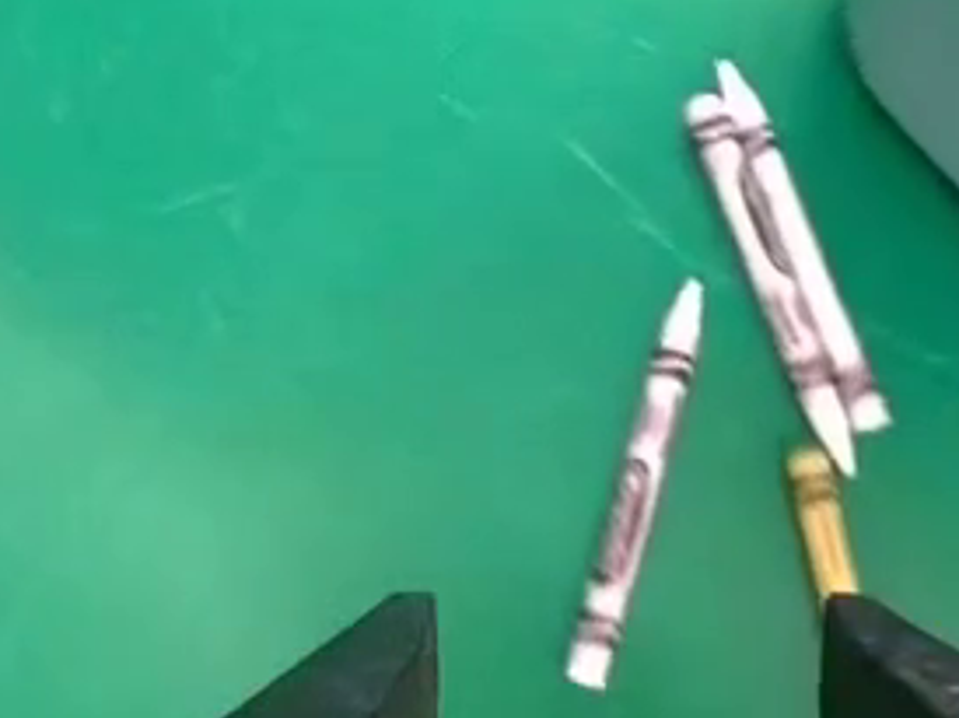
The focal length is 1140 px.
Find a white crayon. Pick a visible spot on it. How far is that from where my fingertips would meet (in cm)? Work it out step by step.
Where the fingertips would meet: at (648, 664), depth ≈ 10.9 cm
White crayon: at (624, 544), depth ≈ 25.0 cm
Ahead = object depth − fingertip depth = 25.0 − 10.9 = 14.1 cm
Right of the fingertips ≈ 0.9 cm
Down from the fingertips ≈ -0.2 cm
Distance = √(ahead² + right² + down²) = √(14.1² + 0.9² + (-0.2)²) = 14.1 cm
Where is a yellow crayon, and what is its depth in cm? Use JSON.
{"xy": [810, 467], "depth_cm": 24.8}
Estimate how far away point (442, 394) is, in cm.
25.8
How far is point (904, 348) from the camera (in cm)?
26.0
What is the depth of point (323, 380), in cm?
25.9
